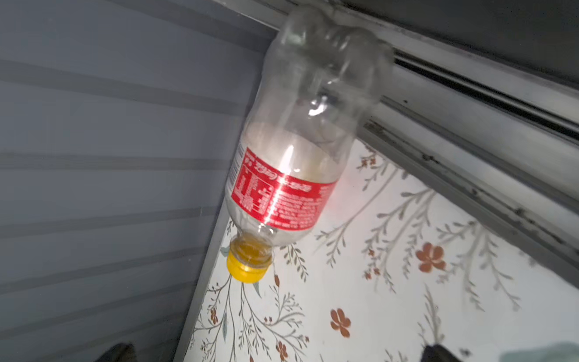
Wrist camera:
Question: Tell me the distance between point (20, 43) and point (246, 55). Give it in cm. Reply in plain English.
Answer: About 15.0 cm.

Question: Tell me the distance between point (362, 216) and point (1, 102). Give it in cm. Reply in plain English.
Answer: About 22.5 cm.

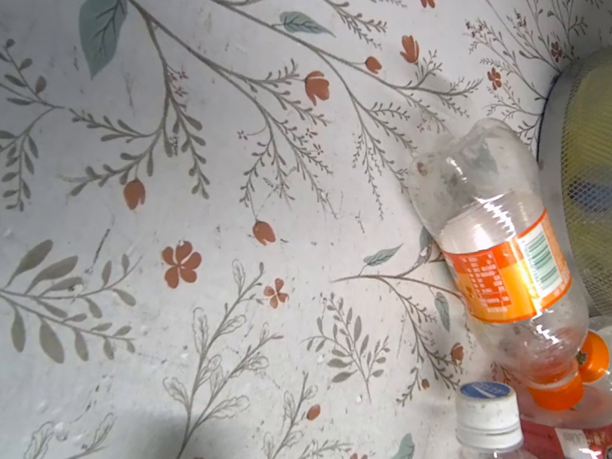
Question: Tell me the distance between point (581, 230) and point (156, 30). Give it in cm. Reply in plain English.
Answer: About 28.7 cm.

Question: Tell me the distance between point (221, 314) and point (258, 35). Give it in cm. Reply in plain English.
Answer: About 11.9 cm.

